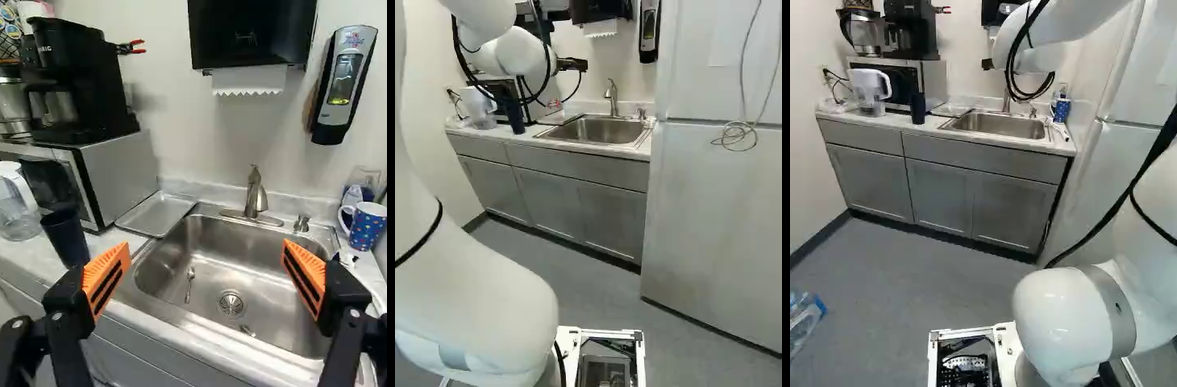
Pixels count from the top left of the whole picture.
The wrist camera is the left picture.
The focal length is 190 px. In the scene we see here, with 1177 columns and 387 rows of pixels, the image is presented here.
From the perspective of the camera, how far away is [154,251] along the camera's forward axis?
2.118 feet

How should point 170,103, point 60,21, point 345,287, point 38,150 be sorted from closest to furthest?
1. point 345,287
2. point 60,21
3. point 38,150
4. point 170,103

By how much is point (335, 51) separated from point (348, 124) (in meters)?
0.19

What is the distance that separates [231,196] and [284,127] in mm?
334

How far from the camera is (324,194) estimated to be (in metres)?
0.70

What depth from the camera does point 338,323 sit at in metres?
0.09

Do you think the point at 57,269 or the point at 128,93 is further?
the point at 128,93

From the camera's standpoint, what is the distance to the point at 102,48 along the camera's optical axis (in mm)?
629

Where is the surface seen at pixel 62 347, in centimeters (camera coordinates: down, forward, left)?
(7.2, 8.9, 6.1)

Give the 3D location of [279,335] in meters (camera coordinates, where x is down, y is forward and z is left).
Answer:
(0.429, 0.547, -0.260)

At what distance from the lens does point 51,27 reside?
1.660 ft

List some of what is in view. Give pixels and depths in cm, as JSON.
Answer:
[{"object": "microwave", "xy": [122, 178], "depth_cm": 76.5}, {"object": "pitcher", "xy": [9, 204], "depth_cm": 62.0}, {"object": "coffee maker", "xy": [79, 80], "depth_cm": 61.1}, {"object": "desk", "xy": [27, 256], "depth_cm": 63.7}, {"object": "spoon", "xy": [189, 284], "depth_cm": 73.9}, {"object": "tumbler", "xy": [66, 239], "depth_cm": 52.2}]

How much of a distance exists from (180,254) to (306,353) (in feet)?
1.70

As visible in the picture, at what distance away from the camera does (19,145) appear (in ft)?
2.21

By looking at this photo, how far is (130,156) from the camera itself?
78.4 cm

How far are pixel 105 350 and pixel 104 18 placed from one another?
1.20 m

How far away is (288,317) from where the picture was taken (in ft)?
1.92

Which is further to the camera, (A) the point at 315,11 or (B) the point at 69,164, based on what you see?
(B) the point at 69,164
